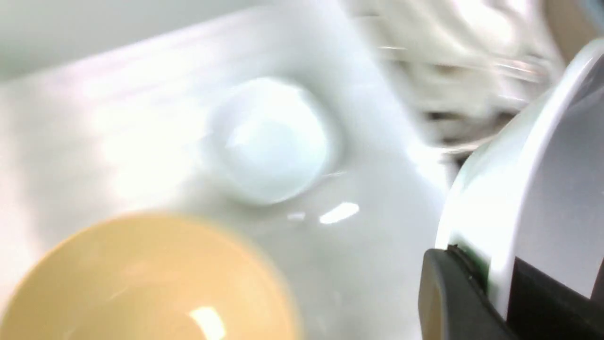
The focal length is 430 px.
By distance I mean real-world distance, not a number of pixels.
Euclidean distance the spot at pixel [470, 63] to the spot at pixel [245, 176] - 0.242 m
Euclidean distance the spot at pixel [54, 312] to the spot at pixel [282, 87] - 0.281 m
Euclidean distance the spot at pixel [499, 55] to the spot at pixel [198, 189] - 0.322 m
